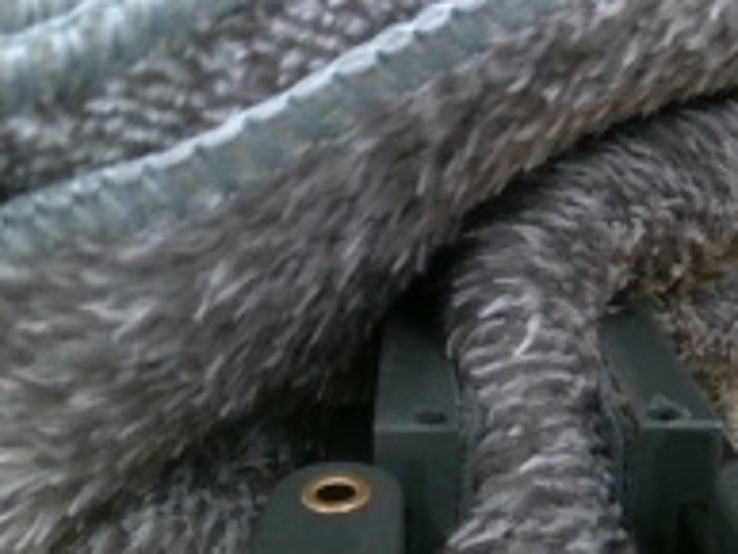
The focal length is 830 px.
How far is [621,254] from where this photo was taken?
9.0 cm

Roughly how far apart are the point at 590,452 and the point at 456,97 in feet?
0.120

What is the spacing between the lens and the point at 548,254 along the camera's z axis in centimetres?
8.7

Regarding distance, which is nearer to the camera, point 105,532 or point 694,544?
point 694,544

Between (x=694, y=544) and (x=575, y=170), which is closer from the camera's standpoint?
(x=694, y=544)

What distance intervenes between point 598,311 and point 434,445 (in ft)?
0.086

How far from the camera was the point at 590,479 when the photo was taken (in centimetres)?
7.5

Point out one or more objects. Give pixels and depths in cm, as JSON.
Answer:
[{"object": "grey fuzzy cloth", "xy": [399, 166], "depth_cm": 8.2}]

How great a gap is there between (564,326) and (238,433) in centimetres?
3.7

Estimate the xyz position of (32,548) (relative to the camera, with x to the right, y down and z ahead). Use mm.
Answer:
(-34, 28, 88)

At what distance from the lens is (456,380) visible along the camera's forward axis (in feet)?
0.274

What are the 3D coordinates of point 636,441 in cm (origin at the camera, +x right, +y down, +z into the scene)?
(2.4, 1.5, 7.3)

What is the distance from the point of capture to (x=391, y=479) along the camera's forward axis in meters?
0.071

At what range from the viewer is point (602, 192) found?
0.293 feet

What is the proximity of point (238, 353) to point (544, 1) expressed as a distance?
47 mm

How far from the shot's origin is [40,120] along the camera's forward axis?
83 millimetres

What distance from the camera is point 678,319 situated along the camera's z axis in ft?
0.330
